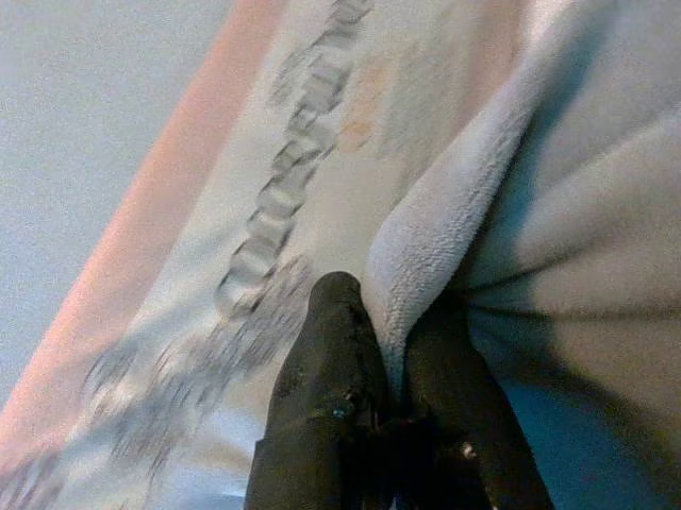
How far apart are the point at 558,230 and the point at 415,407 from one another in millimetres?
38

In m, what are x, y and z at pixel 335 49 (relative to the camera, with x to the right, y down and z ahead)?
(-0.009, -0.327, 0.687)

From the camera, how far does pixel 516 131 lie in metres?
0.069

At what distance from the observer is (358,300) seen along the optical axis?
7.4 cm

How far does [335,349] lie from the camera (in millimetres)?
65

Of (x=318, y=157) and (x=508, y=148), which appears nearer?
(x=508, y=148)

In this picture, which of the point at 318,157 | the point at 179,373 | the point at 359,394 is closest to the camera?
the point at 359,394

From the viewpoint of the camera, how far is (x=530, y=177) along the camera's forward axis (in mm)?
73

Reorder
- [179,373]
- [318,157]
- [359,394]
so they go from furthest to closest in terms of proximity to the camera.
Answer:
1. [318,157]
2. [179,373]
3. [359,394]

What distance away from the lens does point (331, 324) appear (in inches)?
2.76

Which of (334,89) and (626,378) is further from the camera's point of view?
(334,89)

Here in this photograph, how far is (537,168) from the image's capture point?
0.240 feet

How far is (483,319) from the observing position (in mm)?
78

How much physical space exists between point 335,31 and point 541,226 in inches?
28.55

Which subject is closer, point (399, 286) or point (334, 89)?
point (399, 286)

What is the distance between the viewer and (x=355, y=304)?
0.240ft

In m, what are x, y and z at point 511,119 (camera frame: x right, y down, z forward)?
(0.028, -0.022, 0.070)

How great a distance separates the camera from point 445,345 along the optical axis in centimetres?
6.4

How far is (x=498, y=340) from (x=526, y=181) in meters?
0.029

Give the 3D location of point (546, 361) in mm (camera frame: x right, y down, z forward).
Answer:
(36, 19, 76)
